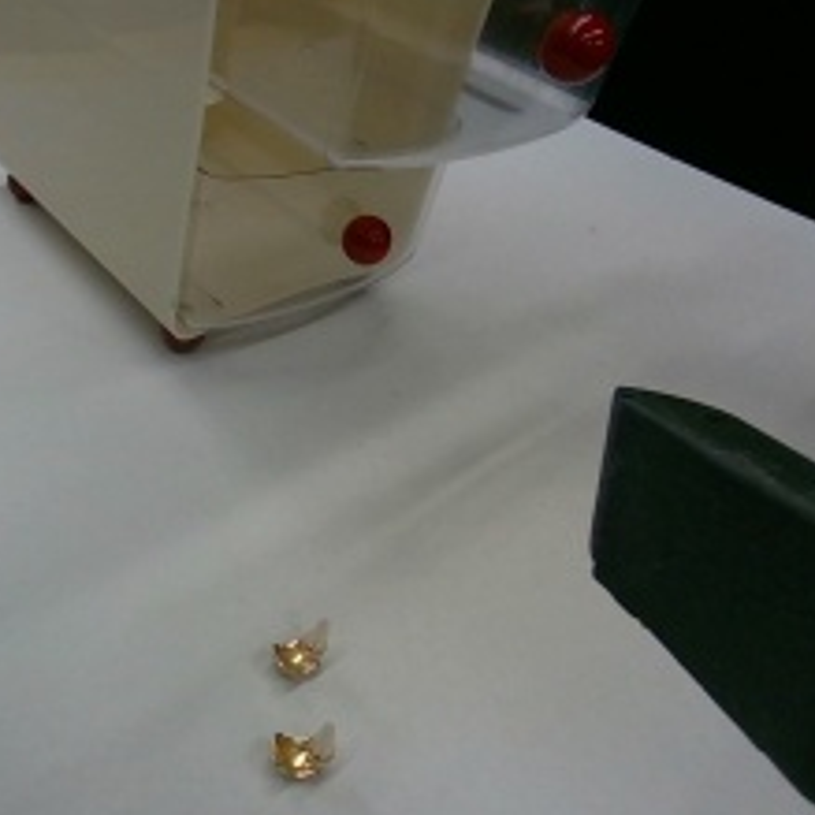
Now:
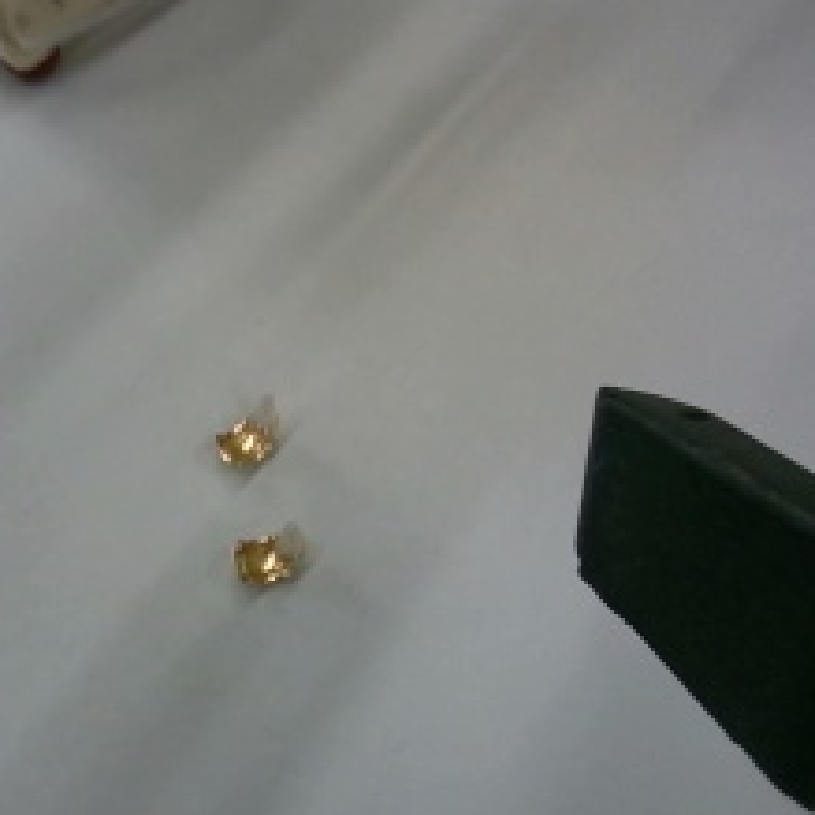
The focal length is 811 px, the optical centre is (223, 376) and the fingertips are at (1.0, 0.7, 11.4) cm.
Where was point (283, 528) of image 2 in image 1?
[320, 730]
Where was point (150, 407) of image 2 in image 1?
[220, 610]
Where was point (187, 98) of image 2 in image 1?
[294, 396]
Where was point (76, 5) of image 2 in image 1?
[230, 309]
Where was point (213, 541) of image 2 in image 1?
[253, 732]
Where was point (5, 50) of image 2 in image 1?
[174, 324]
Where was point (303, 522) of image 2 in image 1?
[337, 728]
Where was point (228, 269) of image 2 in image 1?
[303, 523]
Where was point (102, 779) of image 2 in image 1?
out of view
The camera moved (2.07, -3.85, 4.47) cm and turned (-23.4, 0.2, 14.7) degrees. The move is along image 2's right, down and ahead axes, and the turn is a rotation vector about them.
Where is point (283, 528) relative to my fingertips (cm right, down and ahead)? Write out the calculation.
Match in image 1: (320, 730)
Lens distortion: small
Without the rotation = (320, 730) rotated by (23.4, -0.2, -14.7) degrees = (349, 350)
Parallax in y = 350 − 528 = -178 px
Pixels from centre = 350 − 376 = -26 px
Depth = (focal length × move down − pixels from centre × move ahead) / parallax = (811 × (-3.85) − (-26) × 4.47) / (-178) = (-3122.35 − (-116.22)) / (-178) = -3006.13 / (-178) = 16.9 cm
Right of the camera = (x − centre x) × depth / focal length = (283 − 223) × 16.9 / 811 = 1.3 cm
Down from the camera = (y − centre y) × depth / focal length = (528 − 376) × 16.9 / 811 = 3.2 cm
From the fingertips = (right, down, depth) − fingertips = (1.3, 3.2, 16.9) − (1.0, 0.7, 11.4) = (0.3, 2.5, 5.5) cm
Would the fingertips close on that exact spot? no
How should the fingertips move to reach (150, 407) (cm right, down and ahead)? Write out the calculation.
Match in image 1: (220, 610)
Lens distortion: small
Without the rotation = (220, 610) rotated by (23.4, -0.2, -14.7) degrees = (233, 269)
Parallax in y = 269 − 407 = -138 px
Pixels from centre = 269 − 376 = -107 px
Depth = (focal length × move down − pixels from centre × move ahead) / parallax = (811 × (-3.85) − (-107) × 4.47) / (-138) = (-3122.35 − (-478.29)) / (-138) = -2644.06 / (-138) = 19.2 cm
Right of the camera = (x − centre x) × depth / focal length = (150 − 223) × 19.2 / 811 = -1.7 cm
Down from the camera = (y − centre y) × depth / focal length = (407 − 376) × 19.2 / 811 = 0.7 cm
From the fingertips = (right, down, depth) − fingertips = (-1.7, 0.7, 19.2) − (1.0, 0.7, 11.4) = (-2.7, 0.0, 7.8) cm
Would the fingertips close on that exact spot? no
